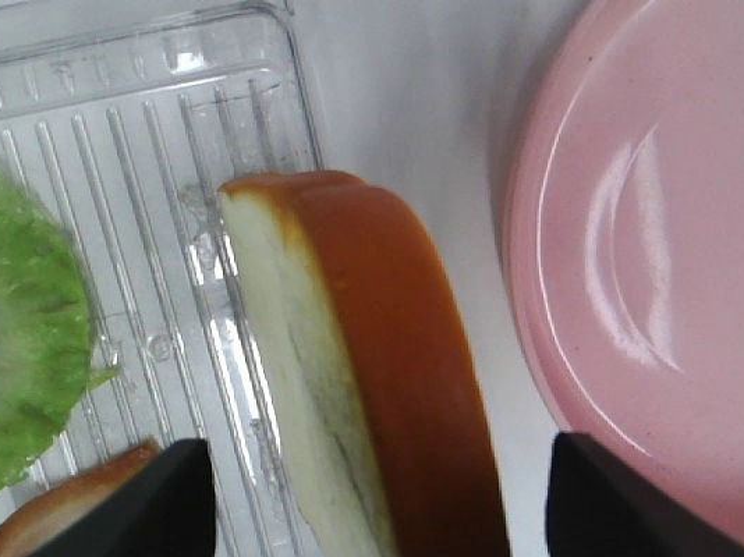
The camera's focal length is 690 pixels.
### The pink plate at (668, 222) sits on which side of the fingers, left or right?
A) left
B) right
B) right

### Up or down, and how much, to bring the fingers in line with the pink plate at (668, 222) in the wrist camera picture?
Up by 1.6 cm

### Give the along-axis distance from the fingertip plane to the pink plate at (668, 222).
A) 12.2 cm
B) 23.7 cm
A) 12.2 cm

